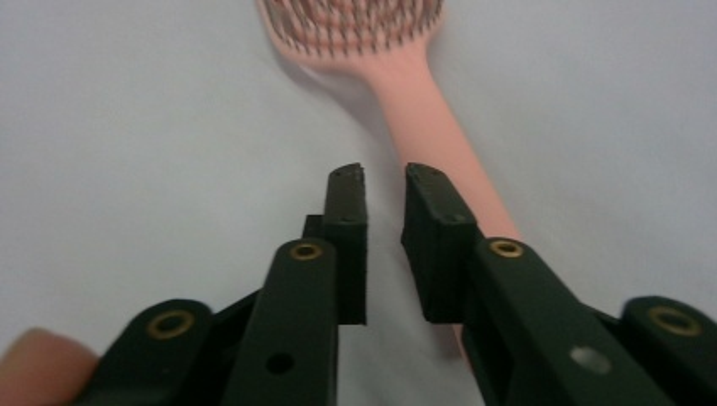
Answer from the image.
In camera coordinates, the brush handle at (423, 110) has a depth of 0.110 m.
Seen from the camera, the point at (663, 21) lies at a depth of 0.158 m.
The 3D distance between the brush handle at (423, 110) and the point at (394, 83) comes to 0.012 m.
